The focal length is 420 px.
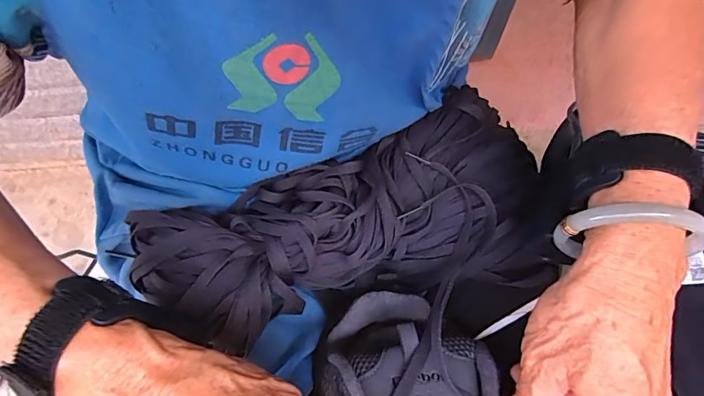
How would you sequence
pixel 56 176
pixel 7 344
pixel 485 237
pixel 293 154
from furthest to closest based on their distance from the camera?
pixel 56 176, pixel 485 237, pixel 293 154, pixel 7 344

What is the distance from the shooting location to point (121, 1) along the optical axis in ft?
0.60

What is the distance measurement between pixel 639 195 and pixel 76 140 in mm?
865

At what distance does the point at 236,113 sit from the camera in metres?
0.25

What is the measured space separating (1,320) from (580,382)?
255 millimetres

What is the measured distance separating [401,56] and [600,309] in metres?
0.18

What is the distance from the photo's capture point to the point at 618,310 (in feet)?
0.66

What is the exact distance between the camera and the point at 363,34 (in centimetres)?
25.1

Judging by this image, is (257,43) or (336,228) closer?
(257,43)

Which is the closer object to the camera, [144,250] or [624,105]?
[624,105]

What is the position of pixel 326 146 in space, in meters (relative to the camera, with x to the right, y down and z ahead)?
(-0.018, -0.035, 0.284)

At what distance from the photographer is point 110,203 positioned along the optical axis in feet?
1.14

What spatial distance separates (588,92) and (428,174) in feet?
0.38

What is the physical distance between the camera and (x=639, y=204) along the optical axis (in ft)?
0.69

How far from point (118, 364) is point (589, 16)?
335 millimetres

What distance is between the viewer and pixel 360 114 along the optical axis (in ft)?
0.91

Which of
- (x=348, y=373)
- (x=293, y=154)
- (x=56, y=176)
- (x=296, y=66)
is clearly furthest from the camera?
(x=56, y=176)

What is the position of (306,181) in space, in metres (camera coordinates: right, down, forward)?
(-0.035, -0.013, 0.311)

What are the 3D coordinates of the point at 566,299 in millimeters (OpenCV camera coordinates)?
(102, 49, 212)

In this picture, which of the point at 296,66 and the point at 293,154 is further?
the point at 293,154

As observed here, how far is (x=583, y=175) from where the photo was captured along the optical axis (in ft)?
0.80

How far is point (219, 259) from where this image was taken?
26.8cm

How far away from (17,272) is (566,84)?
1.01 meters
